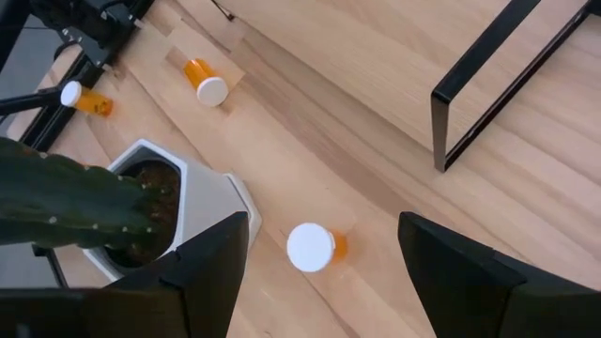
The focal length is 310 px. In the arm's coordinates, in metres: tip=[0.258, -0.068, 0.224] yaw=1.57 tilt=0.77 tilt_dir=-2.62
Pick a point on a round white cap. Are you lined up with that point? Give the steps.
Round white cap: at (211, 92)
Where the gripper would land if lowered straight down: (407, 246)
Error right in the image ≈ -0.245 m
Error up in the image ≈ 0.222 m
Image right, in the arm's axes = (cos(yaw), sin(yaw)) = (cos(1.57), sin(1.57)) = (0.001, 1.000)
Image up, in the arm's axes = (-sin(yaw), cos(yaw)) = (-1.000, 0.001)
Move = error right × image right + error up × image up = -0.245 × (0.001, 1.000) + 0.222 × (-1.000, 0.001) = (-0.222, -0.245) m
Goal = tip + move = (0.258, -0.068) + (-0.222, -0.245) = (0.036, -0.313) m
Distance to move = √((-0.222)² + (-0.245)²) = 0.331 m
Lined up (within 0.02 m)? 0.331 ≥ 0.02, so no
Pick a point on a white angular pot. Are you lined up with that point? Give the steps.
White angular pot: at (213, 192)
Where the gripper would land if lowered straight down: (407, 246)
Error right in the image ≈ -0.172 m
Error up in the image ≈ 0.054 m
Image right, in the arm's axes = (cos(yaw), sin(yaw)) = (cos(1.57), sin(1.57)) = (0.001, 1.000)
Image up, in the arm's axes = (-sin(yaw), cos(yaw)) = (-1.000, 0.001)
Move = error right × image right + error up × image up = -0.172 × (0.001, 1.000) + 0.054 × (-1.000, 0.001) = (-0.054, -0.172) m
Goal = tip + move = (0.258, -0.068) + (-0.054, -0.172) = (0.204, -0.240) m
Distance to move = √((-0.054)² + (-0.172)²) = 0.180 m
Lined up (within 0.02 m)? 0.180 ≥ 0.02, so no
